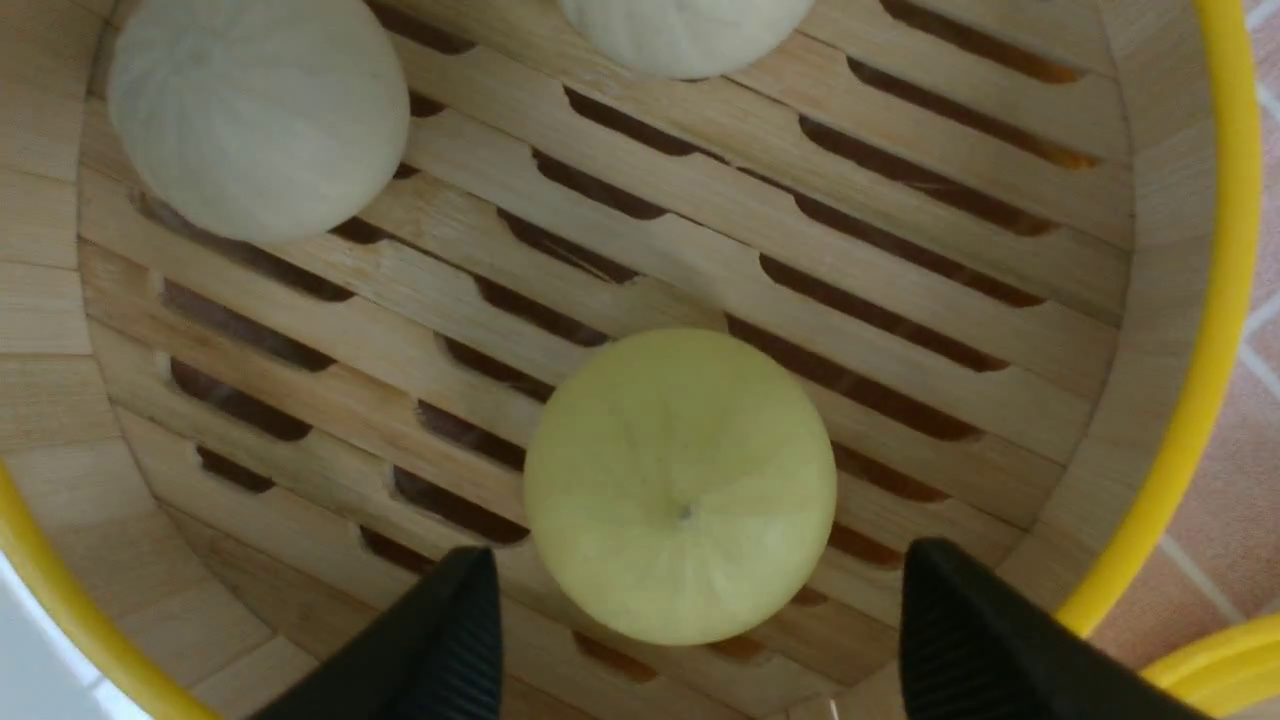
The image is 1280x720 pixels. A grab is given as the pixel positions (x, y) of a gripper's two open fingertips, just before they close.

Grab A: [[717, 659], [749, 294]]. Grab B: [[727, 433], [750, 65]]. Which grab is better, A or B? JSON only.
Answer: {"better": "A", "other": "finger_hits_object"}

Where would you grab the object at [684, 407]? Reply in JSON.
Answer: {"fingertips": [[509, 373], [865, 575]]}

